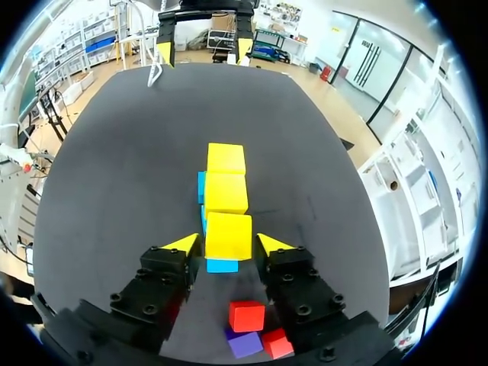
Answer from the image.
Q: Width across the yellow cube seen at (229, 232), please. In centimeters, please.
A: 3.1
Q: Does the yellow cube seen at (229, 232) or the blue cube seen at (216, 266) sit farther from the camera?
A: blue cube
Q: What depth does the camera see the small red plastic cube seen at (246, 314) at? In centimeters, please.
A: 11.3
